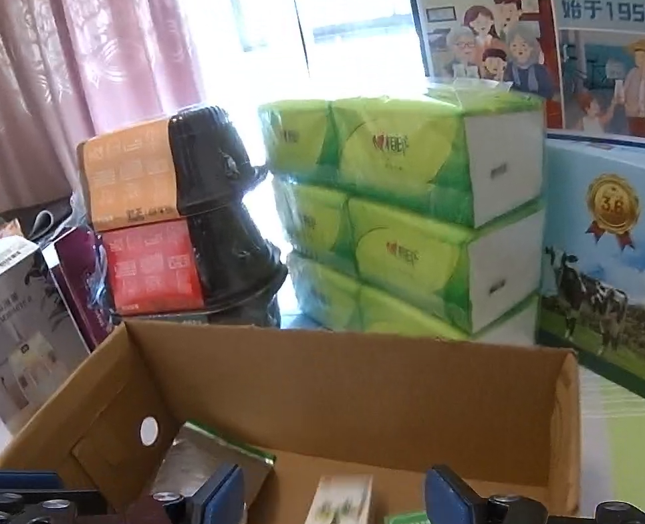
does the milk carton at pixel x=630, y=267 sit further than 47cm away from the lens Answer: no
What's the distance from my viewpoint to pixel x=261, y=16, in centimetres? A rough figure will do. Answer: 135cm
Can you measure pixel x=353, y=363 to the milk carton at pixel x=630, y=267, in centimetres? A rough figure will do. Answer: 23cm
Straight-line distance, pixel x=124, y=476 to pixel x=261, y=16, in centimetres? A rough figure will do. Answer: 135cm
